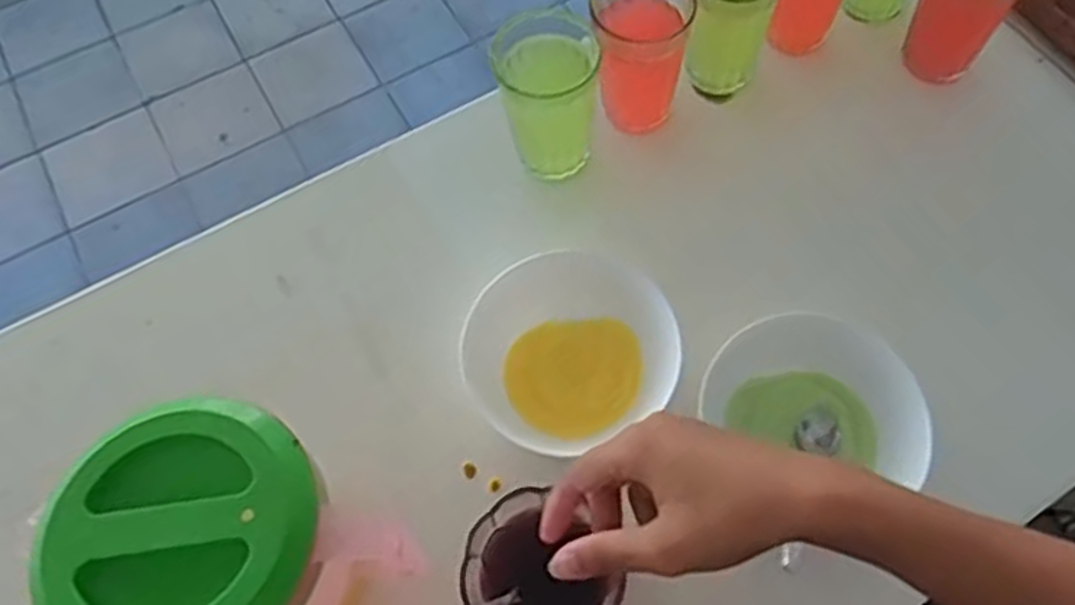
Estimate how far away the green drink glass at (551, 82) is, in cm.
67.8
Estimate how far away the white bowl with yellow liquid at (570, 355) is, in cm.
62.2
